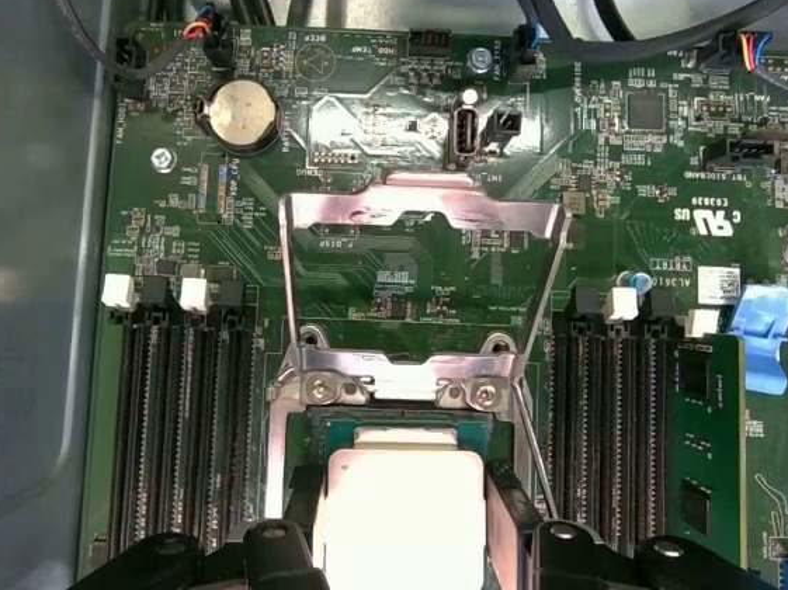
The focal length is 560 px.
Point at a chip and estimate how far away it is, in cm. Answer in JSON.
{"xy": [645, 106], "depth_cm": 17.1}
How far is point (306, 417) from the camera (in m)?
0.158
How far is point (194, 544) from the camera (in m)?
0.100
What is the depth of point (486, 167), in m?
0.169
